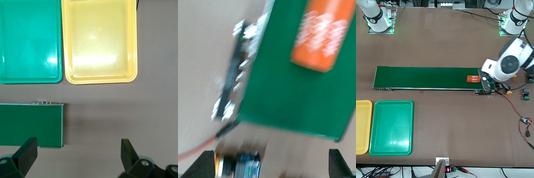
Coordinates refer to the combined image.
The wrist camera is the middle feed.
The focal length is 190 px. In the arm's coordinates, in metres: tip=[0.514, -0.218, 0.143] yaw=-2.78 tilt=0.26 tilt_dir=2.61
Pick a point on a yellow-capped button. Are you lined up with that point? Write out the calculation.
Yellow-capped button: pixel (239, 166)
Going straight down, the gripper lands at: (265, 110)
Error right in the image ~ -0.043 m
Error up in the image ~ -0.109 m
Image right, in the arm's axes = (cos(yaw), sin(yaw)) = (cos(-2.78), sin(-2.78)) = (-0.935, -0.354)
Image up, in the arm's axes = (-sin(yaw), cos(yaw)) = (0.354, -0.935)
Move = error right * image right + error up * image up = -0.043 * (-0.935, -0.354) + (-0.109) * (0.354, -0.935) = (0.002, 0.117) m
Target = tip + move = (0.514, -0.218) + (0.002, 0.117) = (0.516, -0.101) m
Length of the move = sqrt(0.002**2 + 0.117**2) = 0.117 m
Lined up (within 0.02 m)? 0.117 >= 0.02, so no
